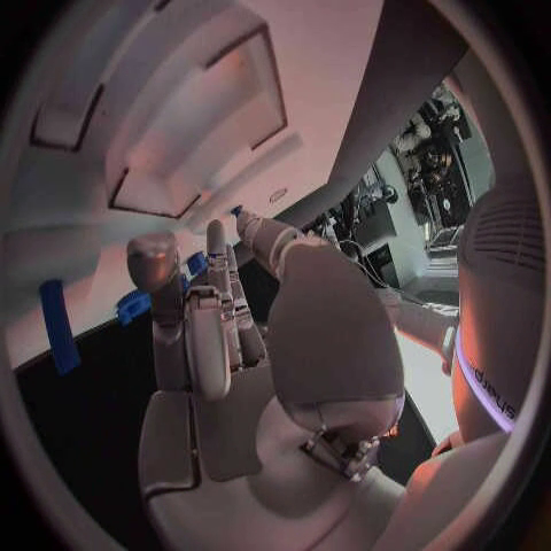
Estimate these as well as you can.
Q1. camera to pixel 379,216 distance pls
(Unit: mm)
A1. 1250 mm

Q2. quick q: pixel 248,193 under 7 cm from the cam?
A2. No

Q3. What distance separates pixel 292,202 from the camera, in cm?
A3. 23.5 cm

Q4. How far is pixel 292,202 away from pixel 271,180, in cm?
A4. 11.4 cm

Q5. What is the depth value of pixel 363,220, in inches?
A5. 52.9 in

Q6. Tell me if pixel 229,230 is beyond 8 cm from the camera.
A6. Yes

